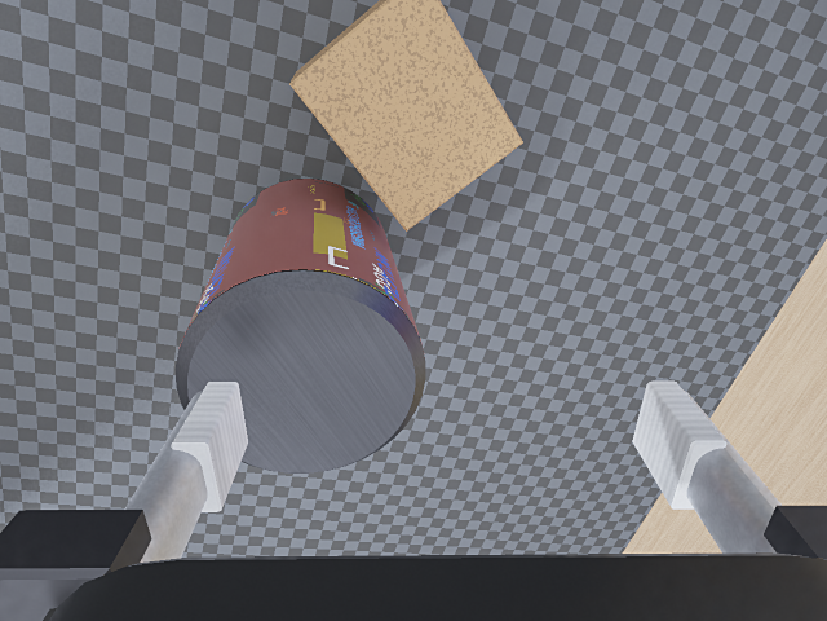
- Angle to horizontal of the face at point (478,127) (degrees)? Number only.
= 0
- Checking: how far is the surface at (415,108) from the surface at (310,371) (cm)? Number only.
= 9.2
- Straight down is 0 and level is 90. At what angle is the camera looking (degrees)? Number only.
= 30
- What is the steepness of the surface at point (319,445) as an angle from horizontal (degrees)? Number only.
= 0
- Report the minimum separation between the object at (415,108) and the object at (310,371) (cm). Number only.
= 1.1
